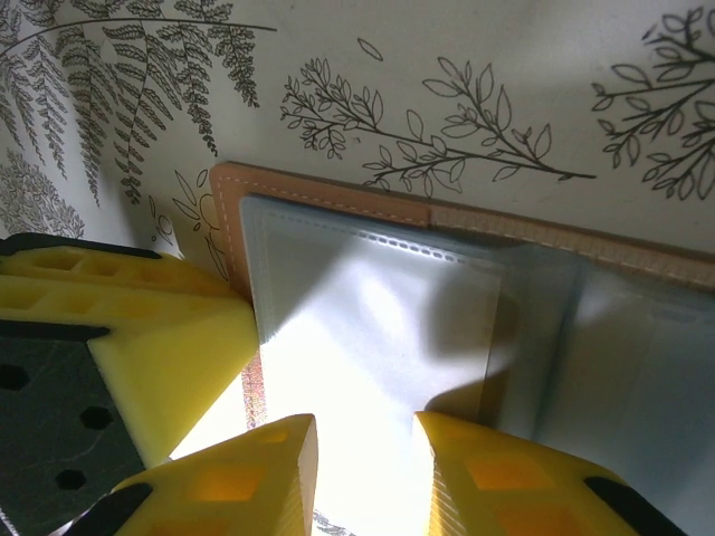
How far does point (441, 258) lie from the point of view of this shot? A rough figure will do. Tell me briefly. Maybe 77 millimeters.
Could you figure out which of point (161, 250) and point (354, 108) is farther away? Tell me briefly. I'd go with point (161, 250).
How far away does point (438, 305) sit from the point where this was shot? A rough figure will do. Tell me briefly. Depth: 81 millimeters.
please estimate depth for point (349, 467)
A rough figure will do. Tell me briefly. Approximately 119 millimeters.
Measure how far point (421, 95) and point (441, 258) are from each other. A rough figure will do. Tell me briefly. The distance is about 28 millimeters.
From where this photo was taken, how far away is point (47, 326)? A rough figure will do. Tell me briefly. The depth is 86 millimeters.
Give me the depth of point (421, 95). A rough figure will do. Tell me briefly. I'd say 74 millimeters.
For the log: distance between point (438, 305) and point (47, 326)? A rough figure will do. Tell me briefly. Approximately 77 millimeters.
